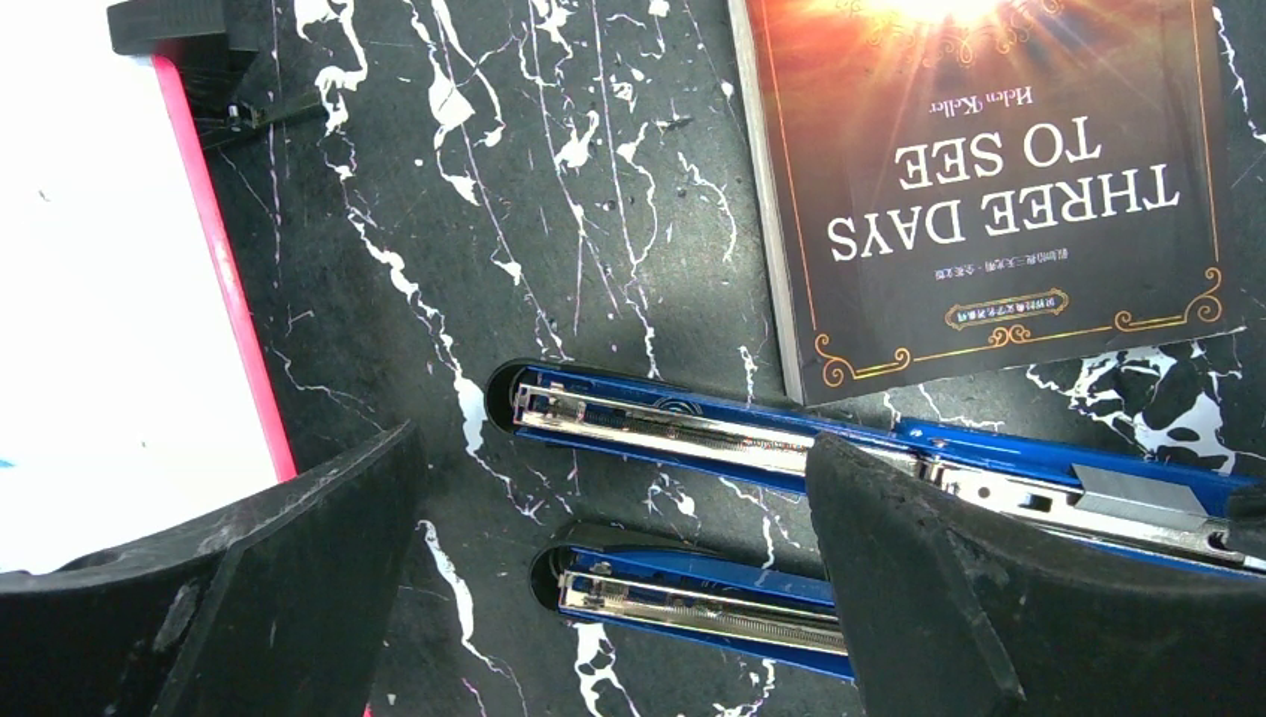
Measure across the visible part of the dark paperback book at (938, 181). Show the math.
Real size ≈ 14.1 cm
Opposite edges: (773, 204), (1222, 142)
Size in pixels = √((1222 - 773)² + (204 - 142)²) = 453 px
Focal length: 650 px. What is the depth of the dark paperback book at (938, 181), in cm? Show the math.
Distance from the camera = focal length · real size / size in pixels = 650 · 14.1 / 453 = 20.2 cm
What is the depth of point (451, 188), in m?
0.230
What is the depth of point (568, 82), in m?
0.223
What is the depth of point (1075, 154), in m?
0.201
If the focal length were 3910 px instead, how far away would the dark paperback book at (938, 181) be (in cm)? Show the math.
Distance from the camera = focal length · real size / size in pixels = 3910 · 14.1 / 453 = 121.7 cm
